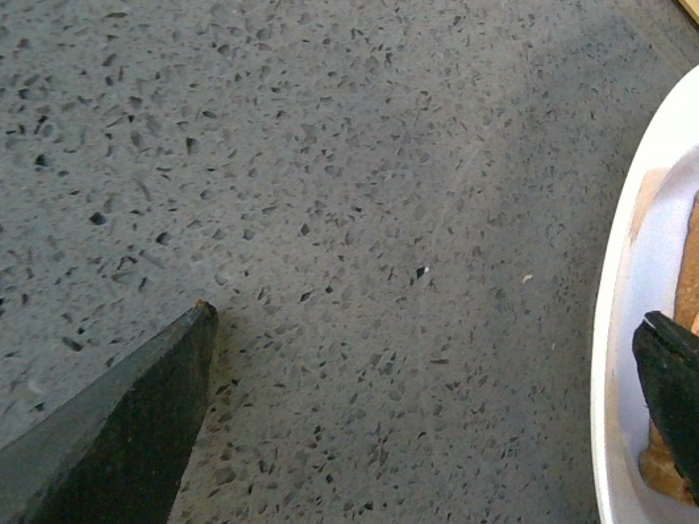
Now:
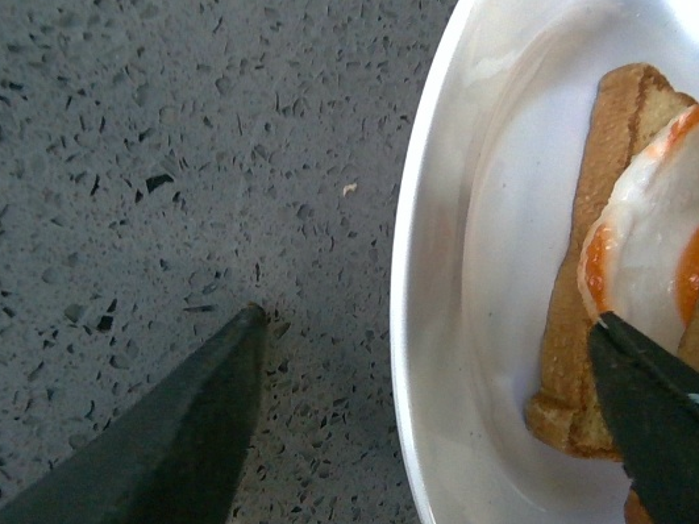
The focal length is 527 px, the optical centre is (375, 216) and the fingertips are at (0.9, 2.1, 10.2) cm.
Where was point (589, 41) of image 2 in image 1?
[695, 165]
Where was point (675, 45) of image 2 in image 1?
out of view
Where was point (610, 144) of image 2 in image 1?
out of view
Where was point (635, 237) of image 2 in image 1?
out of view
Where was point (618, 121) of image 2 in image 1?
out of view
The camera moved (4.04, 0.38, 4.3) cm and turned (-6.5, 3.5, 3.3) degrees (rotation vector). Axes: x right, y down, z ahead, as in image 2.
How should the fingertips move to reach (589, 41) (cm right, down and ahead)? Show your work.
Match in image 1: (695, 165)
Lens distortion: small
Corrected for the turn = (695, 165) rotated by (6.5, -3.5, -3.3) degrees = (653, 89)
Shift in x = 653 − 589 = 64 px
Pixels from centre = 653 − 375 = 278 px
Depth = (focal length × move right − pixels from centre × move ahead) ÷ shift = (527 × 4.04 − 278 × 4.3) ÷ 64 = (2129.08 − 1195.4) ÷ 64 = 933.68 ÷ 64 = 14.6 cm
Right of the camera = (x − centre x) × depth ÷ focal length = (589 − 375) × 14.6 ÷ 527 = 5.9 cm
Down from the camera = (y − centre y) × depth ÷ focal length = (41 − 216) × 14.6 ÷ 527 = -4.8 cm
From the fingertips = (right, down, depth) − fingertips = (5.9, -4.8, 14.6) − (0.9, 2.1, 10.2) = (5.0, -6.9, 4.4) cm
Would the fingertips close on that exact spot? no
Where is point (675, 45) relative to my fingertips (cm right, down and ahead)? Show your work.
Match in image 1: out of view, so can't triangulate
Estimated depth ≈ 16.2 cm
Right of the camera ≈ 9.4 cm
Down from the camera ≈ -5.3 cm
From the fingertips = (right, down, depth) − fingertips = (9.4, -5.3, 16.2) − (0.9, 2.1, 10.2) = (8.5, -7.4, 6.0) cm
Would the fingertips close on that exact spot? no
